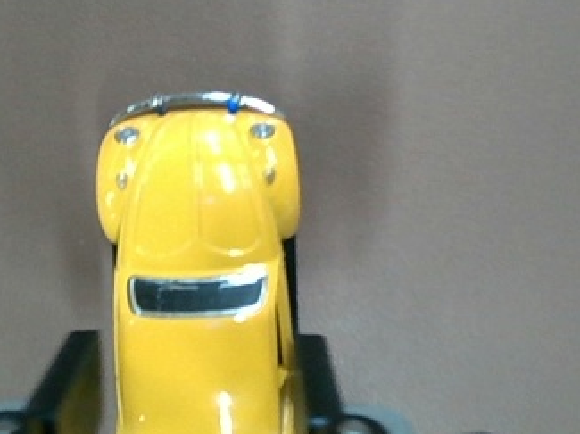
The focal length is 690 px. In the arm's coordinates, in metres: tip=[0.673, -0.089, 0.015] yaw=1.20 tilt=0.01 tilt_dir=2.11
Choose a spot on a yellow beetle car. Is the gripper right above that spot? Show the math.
Yellow beetle car: pixel (198, 188)
Spot straight below the gripper: (200, 372)
Gap right in the picture ≈ 0.001 m
Gap up in the picture ≈ 0.047 m
Picture right, in the arm's axes = (cos(yaw), sin(yaw)) = (cos(1.20), sin(1.20)) = (0.362, 0.932)
Picture up, in the arm's axes = (-sin(yaw), cos(yaw)) = (-0.932, 0.362)
Move = gap right × picture right + gap up × picture up = 0.001 × (0.362, 0.932) + 0.047 × (-0.932, 0.362) = (-0.043, 0.018) m
Target = tip + move = (0.673, -0.089) + (-0.043, 0.018) = (0.630, -0.071) m
Distance to move = √((-0.043)² + 0.018²) = 0.047 m
Lined up (within 0.02 m)? 0.047 ≥ 0.02, so no
